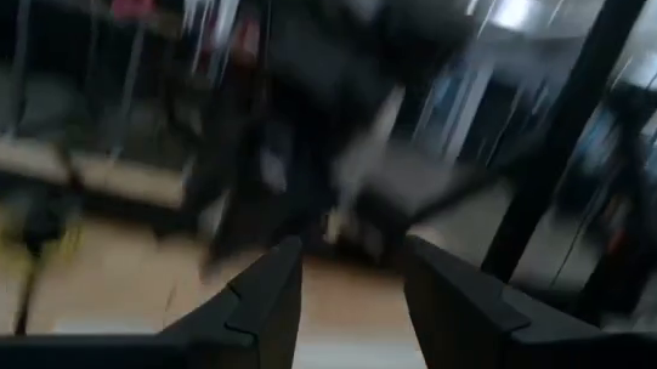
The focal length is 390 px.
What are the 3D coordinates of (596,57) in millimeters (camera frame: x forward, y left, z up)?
(501, -341, 161)

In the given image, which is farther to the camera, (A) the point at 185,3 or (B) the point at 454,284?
(A) the point at 185,3

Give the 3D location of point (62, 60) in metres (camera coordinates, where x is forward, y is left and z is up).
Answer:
(2.703, 1.873, 0.876)

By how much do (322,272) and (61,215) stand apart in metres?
0.294

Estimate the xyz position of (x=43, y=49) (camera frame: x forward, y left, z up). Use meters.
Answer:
(2.699, 2.010, 0.953)

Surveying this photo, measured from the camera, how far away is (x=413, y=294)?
96 mm

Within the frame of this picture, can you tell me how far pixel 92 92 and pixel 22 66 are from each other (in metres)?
0.430

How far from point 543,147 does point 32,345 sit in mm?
602

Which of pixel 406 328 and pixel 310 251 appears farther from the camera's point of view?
pixel 310 251

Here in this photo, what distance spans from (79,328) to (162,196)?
25.0cm

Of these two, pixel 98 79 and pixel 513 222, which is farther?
pixel 98 79

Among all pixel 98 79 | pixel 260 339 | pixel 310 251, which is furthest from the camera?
pixel 98 79

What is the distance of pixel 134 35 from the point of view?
101.74 inches

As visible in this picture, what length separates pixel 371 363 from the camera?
1.174 feet

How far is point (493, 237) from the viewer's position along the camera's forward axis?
1.933 ft

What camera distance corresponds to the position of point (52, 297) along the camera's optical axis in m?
0.318

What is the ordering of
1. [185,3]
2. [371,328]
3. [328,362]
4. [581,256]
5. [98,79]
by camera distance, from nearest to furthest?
[328,362]
[371,328]
[581,256]
[185,3]
[98,79]

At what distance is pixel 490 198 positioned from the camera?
1.895ft

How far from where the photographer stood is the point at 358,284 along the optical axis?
1.629 feet

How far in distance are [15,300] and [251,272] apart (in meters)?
0.330

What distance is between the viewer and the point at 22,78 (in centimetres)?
253.9

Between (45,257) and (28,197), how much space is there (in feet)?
0.256

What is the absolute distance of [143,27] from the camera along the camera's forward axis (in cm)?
255.8
